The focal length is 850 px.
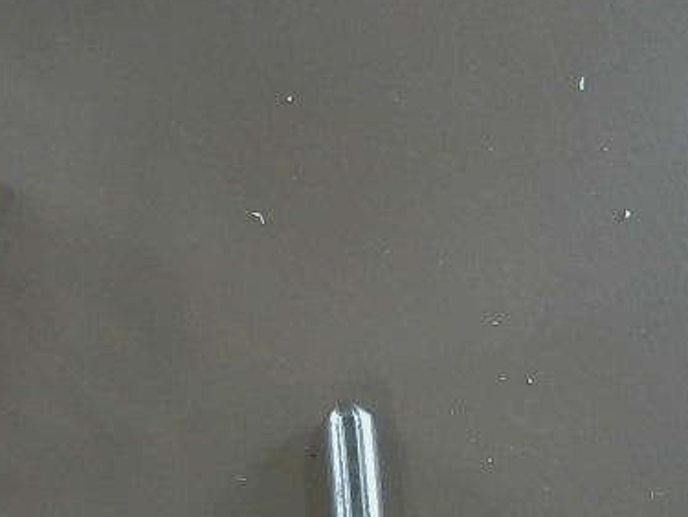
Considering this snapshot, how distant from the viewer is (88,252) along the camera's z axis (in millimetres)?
402

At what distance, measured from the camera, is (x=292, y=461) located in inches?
14.82

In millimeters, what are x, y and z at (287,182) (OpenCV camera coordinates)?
(-28, -37, 417)

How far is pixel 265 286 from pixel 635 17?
23.7 centimetres

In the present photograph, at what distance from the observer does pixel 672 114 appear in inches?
17.19

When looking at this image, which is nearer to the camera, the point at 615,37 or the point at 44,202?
the point at 44,202

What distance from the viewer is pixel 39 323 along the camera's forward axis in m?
0.391

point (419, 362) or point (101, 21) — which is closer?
point (419, 362)

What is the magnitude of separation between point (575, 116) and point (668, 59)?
0.196ft

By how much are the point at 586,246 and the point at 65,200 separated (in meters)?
0.250

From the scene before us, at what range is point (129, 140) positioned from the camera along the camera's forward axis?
1.378ft

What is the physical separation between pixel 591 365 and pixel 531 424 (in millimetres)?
41

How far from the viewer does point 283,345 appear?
1.287 feet

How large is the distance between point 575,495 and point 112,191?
10.14 inches

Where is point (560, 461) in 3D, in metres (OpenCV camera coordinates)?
(0.098, 0.092, 0.381)

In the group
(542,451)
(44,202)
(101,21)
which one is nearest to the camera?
(542,451)

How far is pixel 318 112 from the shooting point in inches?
16.88

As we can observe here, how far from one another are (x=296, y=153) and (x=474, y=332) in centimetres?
12.3

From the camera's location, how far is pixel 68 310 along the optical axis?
39.3 cm

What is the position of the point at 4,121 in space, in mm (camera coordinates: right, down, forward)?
(-165, -66, 420)

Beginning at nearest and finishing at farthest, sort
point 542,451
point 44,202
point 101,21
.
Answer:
point 542,451 → point 44,202 → point 101,21

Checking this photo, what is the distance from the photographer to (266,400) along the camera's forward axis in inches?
15.13

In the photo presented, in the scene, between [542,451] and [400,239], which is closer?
[542,451]
